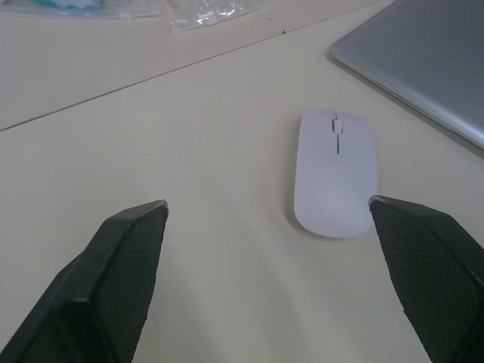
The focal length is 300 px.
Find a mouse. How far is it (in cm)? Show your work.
Position in the image: (336, 164)
Edge pixels: (295, 172), (377, 176)
Size in pixels = sqrt((377 - 295)**2 + (176 - 172)**2) = 82 px
Real size ~ 6.0 cm
Distance = focal length * real size / size in pixels = 300 * 6.0 / 82 = 22.0 cm
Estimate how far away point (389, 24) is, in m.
0.306
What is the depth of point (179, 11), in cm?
35.6
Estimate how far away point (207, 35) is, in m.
0.342
